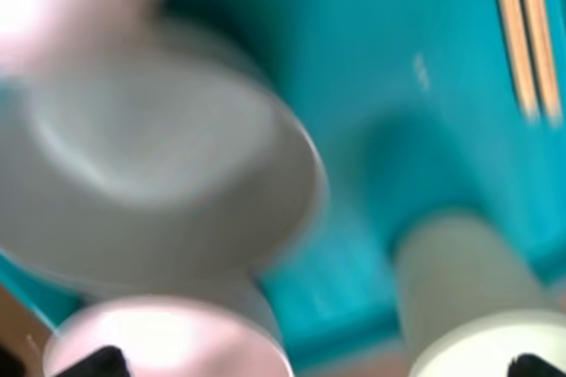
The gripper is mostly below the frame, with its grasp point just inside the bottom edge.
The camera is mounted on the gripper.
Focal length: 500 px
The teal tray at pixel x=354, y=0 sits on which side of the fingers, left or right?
Right.
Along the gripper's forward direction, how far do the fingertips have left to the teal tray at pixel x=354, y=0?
About 13.8 cm.
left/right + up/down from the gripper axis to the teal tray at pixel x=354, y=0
1.4 cm right; 5.5 cm up.
